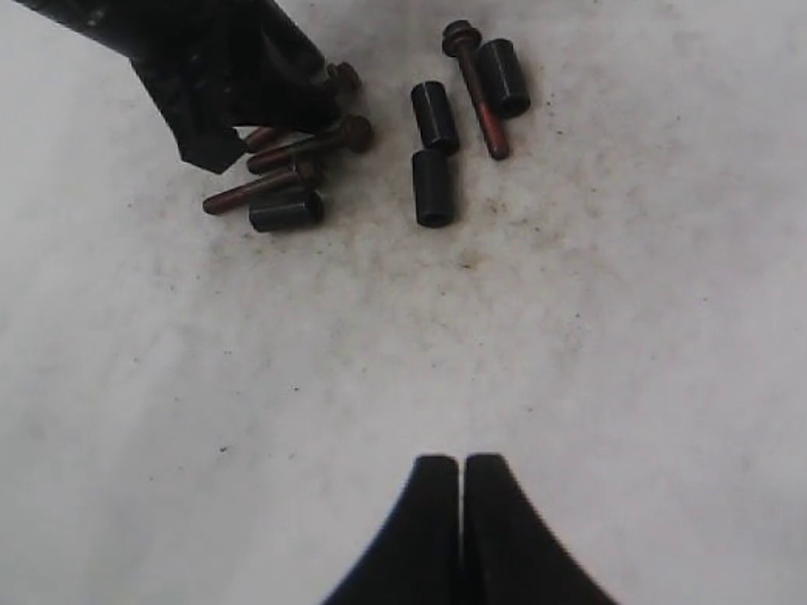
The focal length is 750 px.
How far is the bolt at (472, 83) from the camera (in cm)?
38.8
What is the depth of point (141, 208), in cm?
44.1
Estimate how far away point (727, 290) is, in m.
0.309
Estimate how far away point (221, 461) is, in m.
0.374
